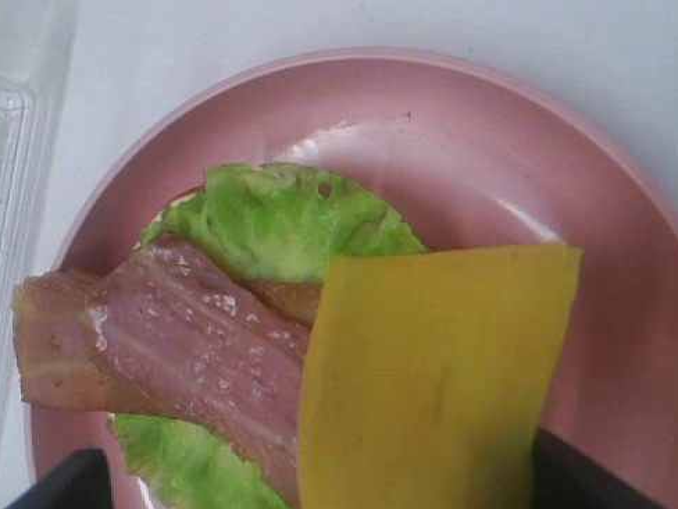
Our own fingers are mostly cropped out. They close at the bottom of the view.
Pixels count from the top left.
Measured at the fingertips, my distance to the pink-brown bacon slice at pixel [182, 333] is 9.9 centimetres.
The sideways correction needed to align the end effector with the plate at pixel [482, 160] is 5.6 centimetres right.
In the gripper's own frame, the plate's up/down displacement from the approach line is 4.0 centimetres up.
The axial distance from the jaws to the plate is 10.0 centimetres.
